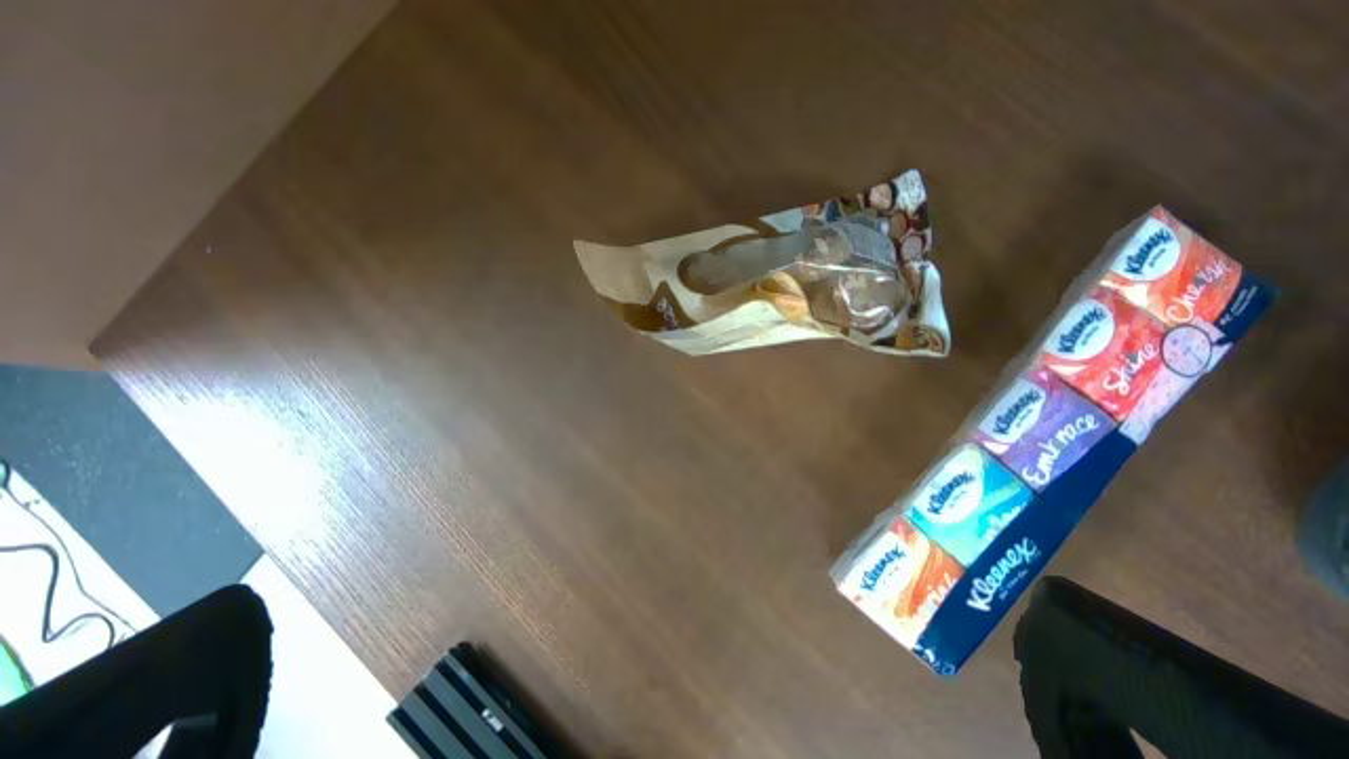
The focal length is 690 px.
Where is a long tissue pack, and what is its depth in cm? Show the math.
Location: (1054, 464)
Opposite edges: (885, 630), (1213, 245)
Span in pixels = sqrt((1213 - 885)^2 + (630 - 245)^2) = 506 px
True span: about 26.4 cm
Distance from the camera = focal length * true span / span in pixels = 690 * 26.4 / 506 = 36.0 cm
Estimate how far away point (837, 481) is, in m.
0.42
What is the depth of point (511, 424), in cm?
45.3
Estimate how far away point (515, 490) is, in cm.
44.8
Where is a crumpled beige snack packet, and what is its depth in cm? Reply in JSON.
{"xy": [791, 296], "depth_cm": 38.3}
